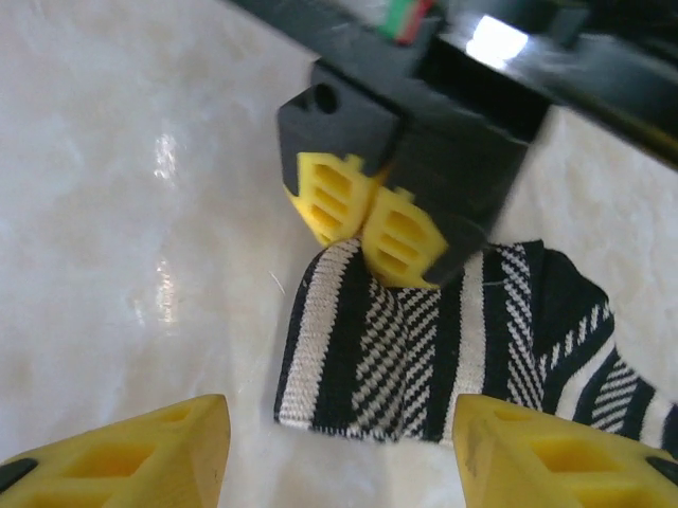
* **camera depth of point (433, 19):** 62 millimeters
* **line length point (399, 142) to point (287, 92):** 100 millimeters
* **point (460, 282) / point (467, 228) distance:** 89 millimeters
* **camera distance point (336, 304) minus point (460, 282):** -42 millimeters
